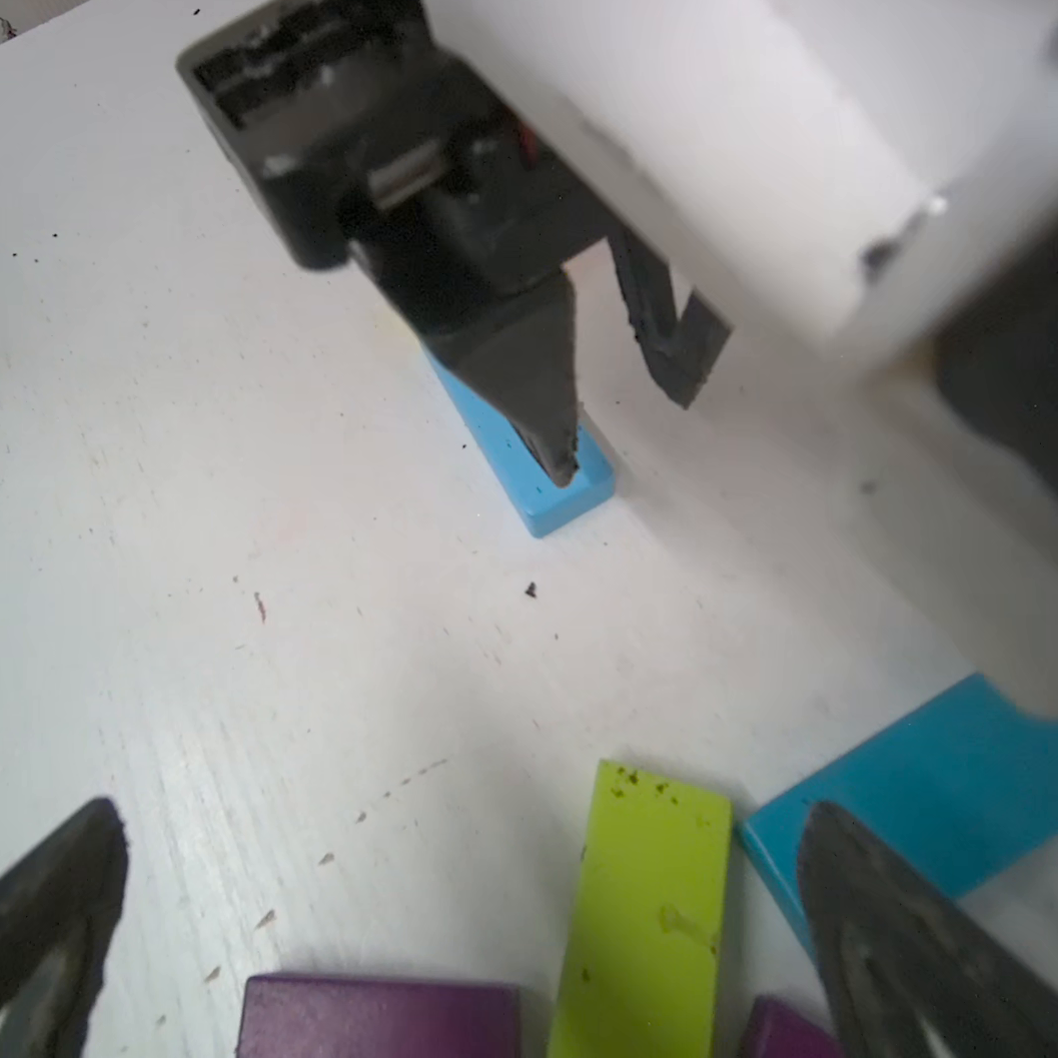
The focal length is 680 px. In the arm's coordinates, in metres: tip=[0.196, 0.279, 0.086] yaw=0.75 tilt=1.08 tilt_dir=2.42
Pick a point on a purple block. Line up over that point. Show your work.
Purple block: pixel (309, 1014)
Spot straight below the gripper: (508, 885)
Error right in the image: about -0.042 m
Error up in the image: about -0.023 m
Image right, in the arm's axes = (cos(yaw), sin(yaw)) = (cos(0.75), sin(0.75)) = (0.732, 0.682)
Image up, in the arm's axes = (-sin(yaw), cos(yaw)) = (-0.682, 0.732)
Move = error right * image right + error up * image up = -0.042 * (0.732, 0.682) + (-0.023) * (-0.682, 0.732) = (-0.015, -0.045) m
Target = tip + move = (0.196, 0.279) + (-0.015, -0.045) = (0.181, 0.234) m
Distance to move = sqrt((-0.015)^2 + (-0.045)^2) = 0.047 m
Lined up before the move (within 0.02 m)? 0.047 >= 0.02, so no
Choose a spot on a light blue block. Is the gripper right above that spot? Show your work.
Light blue block: pixel (970, 780)
Spot straight below the gripper: (508, 885)
Error right in the image: about 0.101 m
Error up in the image: about 0.017 m
Image right, in the arm's axes = (cos(yaw), sin(yaw)) = (cos(0.75), sin(0.75)) = (0.732, 0.682)
Image up, in the arm's axes = (-sin(yaw), cos(yaw)) = (-0.682, 0.732)
Move = error right * image right + error up * image up = 0.101 * (0.732, 0.682) + 0.017 * (-0.682, 0.732) = (0.062, 0.081) m
Target = tip + move = (0.196, 0.279) + (0.062, 0.081) = (0.258, 0.360) m
Distance to move = sqrt(0.062^2 + 0.081^2) = 0.102 m
Lined up (within 0.02 m)? 0.102 >= 0.02, so no
